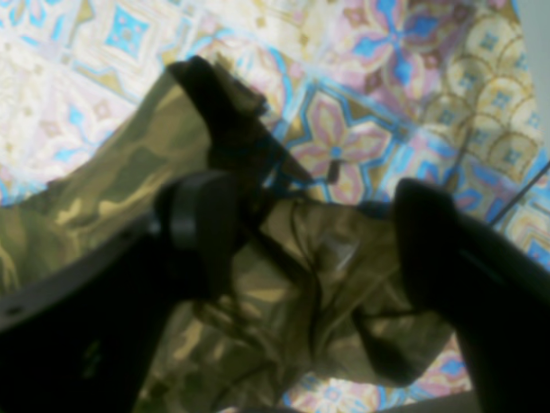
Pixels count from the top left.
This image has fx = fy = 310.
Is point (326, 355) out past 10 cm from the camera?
Yes.

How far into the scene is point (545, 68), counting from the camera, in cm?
Along the camera's viewing axis, point (545, 68) is 19.9 cm out.

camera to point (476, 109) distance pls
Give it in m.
The distance between the lens and point (476, 109) is 0.209 m.

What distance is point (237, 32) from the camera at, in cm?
The range from the camera to point (237, 32) is 22.8 cm.

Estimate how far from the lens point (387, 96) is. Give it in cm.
The z-distance from the camera to point (387, 96) is 21.7 cm.

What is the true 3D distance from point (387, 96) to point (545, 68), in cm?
The segment joining point (387, 96) and point (545, 68) has a length of 11.1 cm.

